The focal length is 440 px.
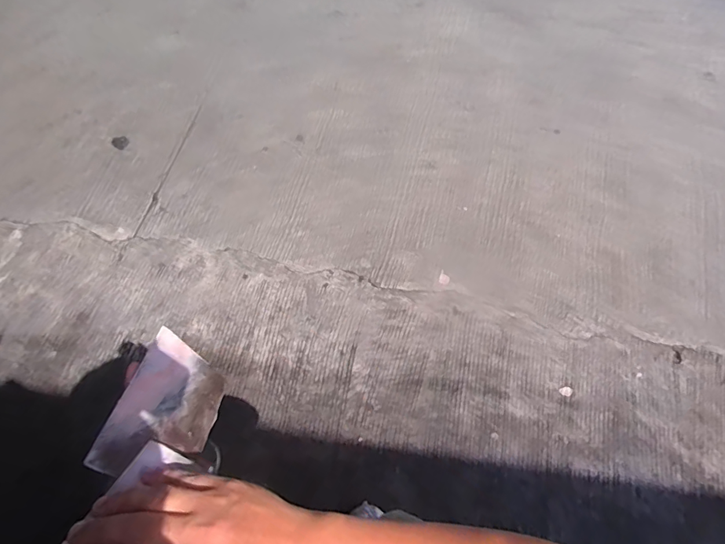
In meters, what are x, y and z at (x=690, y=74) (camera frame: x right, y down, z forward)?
(1.581, -0.953, 2.123)

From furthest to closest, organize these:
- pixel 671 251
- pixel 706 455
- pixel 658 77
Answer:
pixel 658 77 > pixel 671 251 > pixel 706 455

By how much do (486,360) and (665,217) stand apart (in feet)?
3.283

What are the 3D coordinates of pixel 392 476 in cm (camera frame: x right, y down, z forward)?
(9.6, 65.4, 141.1)

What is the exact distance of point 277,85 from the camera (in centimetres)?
210.1

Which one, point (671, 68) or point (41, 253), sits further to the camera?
point (671, 68)

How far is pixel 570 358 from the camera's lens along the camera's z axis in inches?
62.91

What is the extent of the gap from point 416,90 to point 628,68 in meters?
1.051

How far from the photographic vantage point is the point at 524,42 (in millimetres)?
2192

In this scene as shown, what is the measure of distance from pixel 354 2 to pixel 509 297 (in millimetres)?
1654

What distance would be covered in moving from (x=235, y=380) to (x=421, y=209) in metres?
0.982

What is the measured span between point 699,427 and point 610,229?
0.775 m

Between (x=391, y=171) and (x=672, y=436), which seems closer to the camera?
(x=672, y=436)

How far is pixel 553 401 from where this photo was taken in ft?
5.021

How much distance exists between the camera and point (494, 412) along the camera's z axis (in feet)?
4.936

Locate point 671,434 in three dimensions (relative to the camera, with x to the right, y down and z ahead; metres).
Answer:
(1.044, 0.549, 1.488)

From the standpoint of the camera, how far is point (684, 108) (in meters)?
2.069

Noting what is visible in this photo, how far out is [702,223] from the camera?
1797 millimetres

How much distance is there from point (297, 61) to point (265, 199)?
79.4 cm

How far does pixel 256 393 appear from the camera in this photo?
1538mm

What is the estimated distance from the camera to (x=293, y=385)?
1.551 m

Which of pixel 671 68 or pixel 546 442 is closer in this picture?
pixel 546 442

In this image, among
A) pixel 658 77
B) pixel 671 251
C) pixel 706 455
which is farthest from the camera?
pixel 658 77
